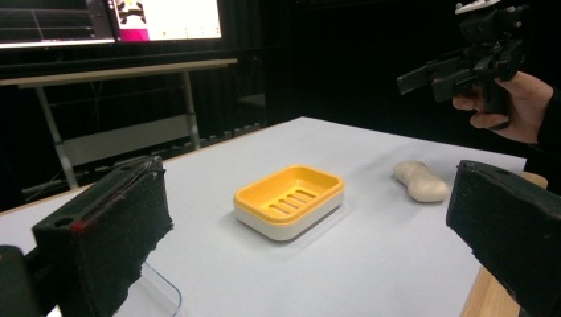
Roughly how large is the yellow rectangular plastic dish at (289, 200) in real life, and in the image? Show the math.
True size ≈ 13.7 cm
Edge pixels: (245, 223), (340, 178)
Size in the image = √((340 − 245)² + (223 − 178)²) = 105 px
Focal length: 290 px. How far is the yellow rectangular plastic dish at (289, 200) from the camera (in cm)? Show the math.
Distance from the camera = focal length × true size ÷ size in the image = 290 × 13.7 ÷ 105 = 37.8 cm
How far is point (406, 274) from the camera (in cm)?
27.2
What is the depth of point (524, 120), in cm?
36.5
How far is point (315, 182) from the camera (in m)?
0.41
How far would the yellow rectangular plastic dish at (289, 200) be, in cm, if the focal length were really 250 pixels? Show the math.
Distance from the camera = focal length × true size ÷ size in the image = 250 × 13.7 ÷ 105 = 32.6 cm
